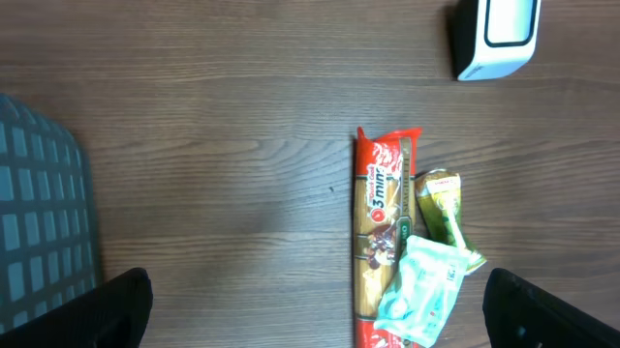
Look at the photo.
the blue-white packet lateral offset relative to the gripper ... 13.1 centimeters right
gripper line to the blue-white packet, vertical (wrist cam) ... 23.0 centimeters down
forward distance from the jaw tips along the gripper's axis to the blue-white packet ... 20.3 centimeters
